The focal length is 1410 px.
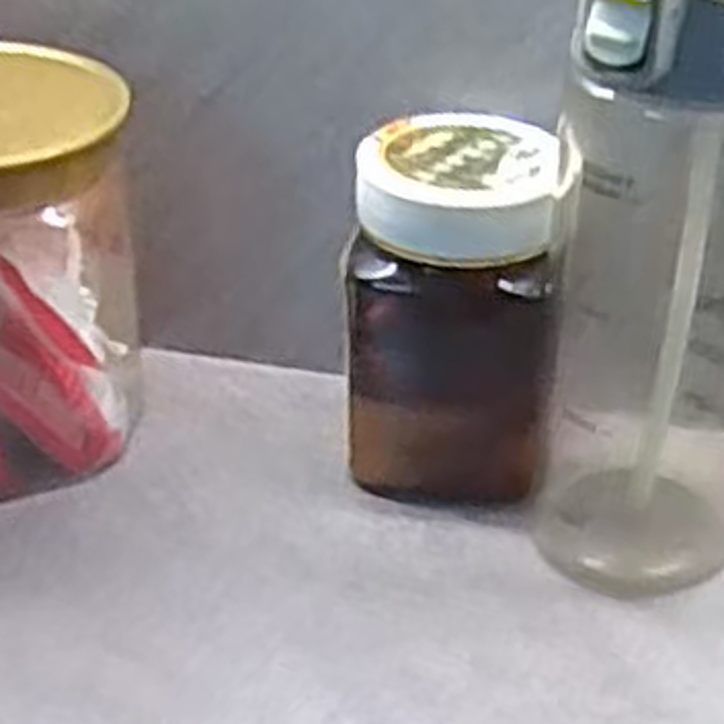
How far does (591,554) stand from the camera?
45.2 cm

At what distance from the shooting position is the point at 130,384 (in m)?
0.527

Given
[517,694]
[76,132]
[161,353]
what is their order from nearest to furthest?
[517,694] → [76,132] → [161,353]

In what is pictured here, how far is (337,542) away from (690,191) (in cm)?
15.9

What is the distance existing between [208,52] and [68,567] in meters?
0.180

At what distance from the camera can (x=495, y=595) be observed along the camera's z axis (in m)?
0.438

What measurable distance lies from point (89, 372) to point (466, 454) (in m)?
0.129

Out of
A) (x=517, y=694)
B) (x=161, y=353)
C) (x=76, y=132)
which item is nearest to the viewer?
(x=517, y=694)

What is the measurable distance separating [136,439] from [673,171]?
0.217 metres

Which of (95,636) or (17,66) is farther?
(17,66)

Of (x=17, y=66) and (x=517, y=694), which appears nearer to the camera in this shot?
(x=517, y=694)

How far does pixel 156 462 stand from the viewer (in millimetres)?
503

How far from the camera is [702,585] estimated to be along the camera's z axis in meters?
0.442

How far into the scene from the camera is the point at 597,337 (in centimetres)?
42.4

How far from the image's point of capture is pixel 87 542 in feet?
1.516

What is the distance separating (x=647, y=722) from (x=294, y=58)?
251 millimetres

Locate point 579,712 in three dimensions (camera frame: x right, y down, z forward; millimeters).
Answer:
(62, 100, 394)

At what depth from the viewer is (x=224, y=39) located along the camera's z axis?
493 mm

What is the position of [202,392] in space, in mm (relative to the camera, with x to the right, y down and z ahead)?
(-60, 12, 538)

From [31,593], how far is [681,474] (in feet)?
0.678

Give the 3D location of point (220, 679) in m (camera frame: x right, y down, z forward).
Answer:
(-0.041, 0.092, 0.408)

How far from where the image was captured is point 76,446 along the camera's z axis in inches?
19.18

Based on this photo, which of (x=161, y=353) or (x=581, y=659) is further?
(x=161, y=353)
